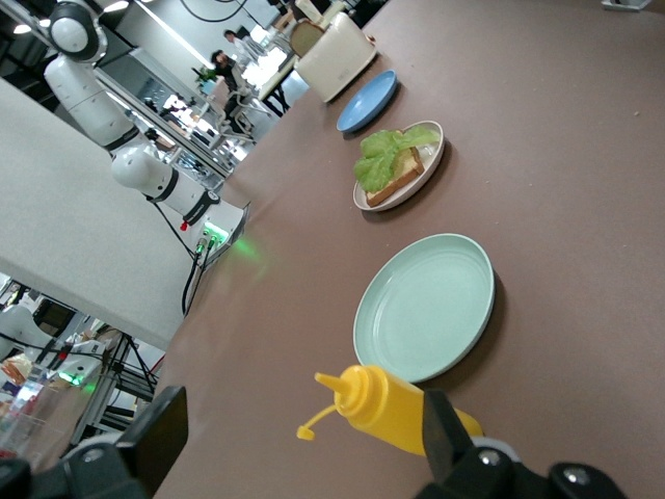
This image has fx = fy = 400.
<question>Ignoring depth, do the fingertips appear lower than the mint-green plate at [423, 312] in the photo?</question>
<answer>Yes.</answer>
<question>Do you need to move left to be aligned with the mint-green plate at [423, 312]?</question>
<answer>No.</answer>
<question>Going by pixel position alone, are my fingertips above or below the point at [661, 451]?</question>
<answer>Above.</answer>
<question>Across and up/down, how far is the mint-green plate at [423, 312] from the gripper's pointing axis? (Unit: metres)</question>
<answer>Right by 0.120 metres, down by 0.050 metres.</answer>
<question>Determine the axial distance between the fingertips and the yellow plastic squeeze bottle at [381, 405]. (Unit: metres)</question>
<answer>0.108 metres.</answer>
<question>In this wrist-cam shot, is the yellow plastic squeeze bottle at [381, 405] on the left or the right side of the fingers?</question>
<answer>Right.</answer>
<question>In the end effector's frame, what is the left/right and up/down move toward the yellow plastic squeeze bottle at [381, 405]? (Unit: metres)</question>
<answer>Right by 0.044 metres, down by 0.061 metres.</answer>
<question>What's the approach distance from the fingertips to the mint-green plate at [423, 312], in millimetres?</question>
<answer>314 millimetres.</answer>
